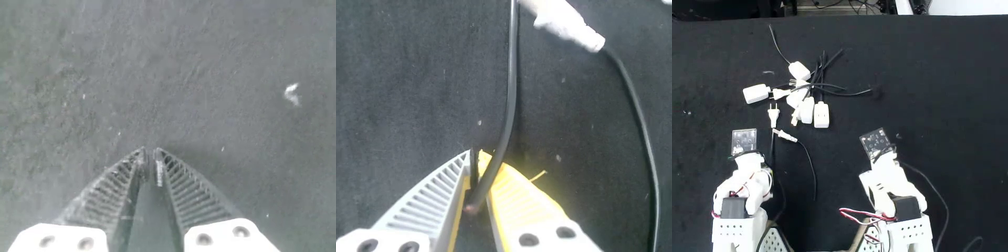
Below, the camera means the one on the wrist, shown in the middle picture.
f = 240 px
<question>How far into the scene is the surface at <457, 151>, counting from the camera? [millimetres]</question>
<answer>127</answer>
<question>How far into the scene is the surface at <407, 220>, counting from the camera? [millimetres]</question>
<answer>81</answer>
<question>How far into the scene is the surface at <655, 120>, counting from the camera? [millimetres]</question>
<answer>135</answer>
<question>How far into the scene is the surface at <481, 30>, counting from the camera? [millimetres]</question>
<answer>132</answer>
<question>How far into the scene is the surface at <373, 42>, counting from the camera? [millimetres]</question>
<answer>128</answer>
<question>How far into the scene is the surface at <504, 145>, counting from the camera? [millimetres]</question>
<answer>114</answer>
